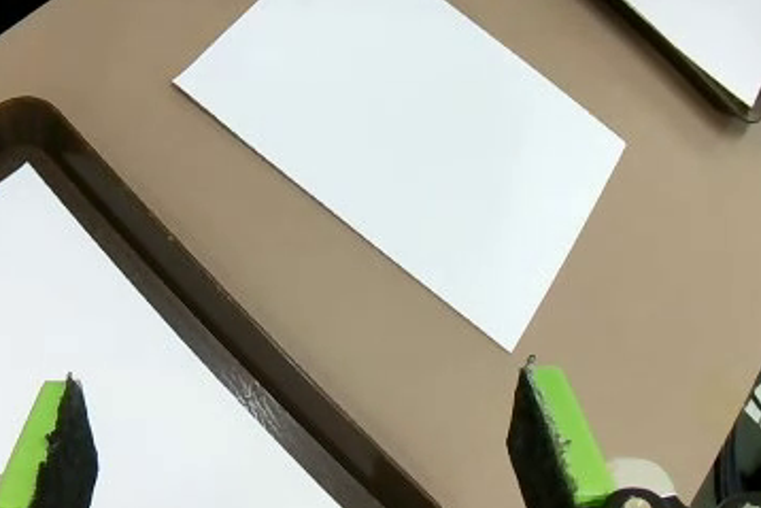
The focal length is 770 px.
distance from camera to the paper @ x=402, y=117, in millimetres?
554 millimetres.

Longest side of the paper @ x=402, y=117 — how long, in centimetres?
29.6 centimetres.

